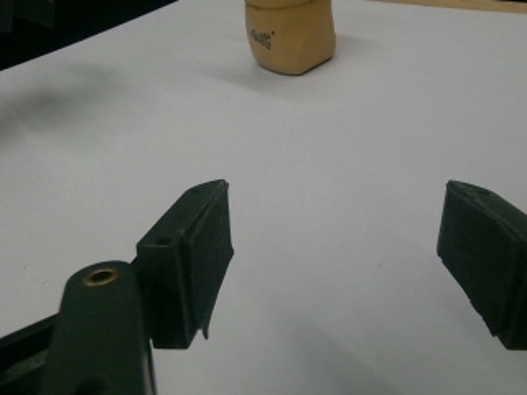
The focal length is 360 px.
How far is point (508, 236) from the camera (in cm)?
7.4
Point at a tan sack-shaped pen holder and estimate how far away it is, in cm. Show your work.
Position in the image: (289, 25)
Edges: (249, 37), (335, 37)
Span in the image = 335 - 249 = 86 px
Physical span: about 7.6 cm
Distance = focal length * physical span / span in the image = 360 * 7.6 / 86 = 31.8 cm
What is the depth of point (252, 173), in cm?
22.8
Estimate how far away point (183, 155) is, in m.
0.256
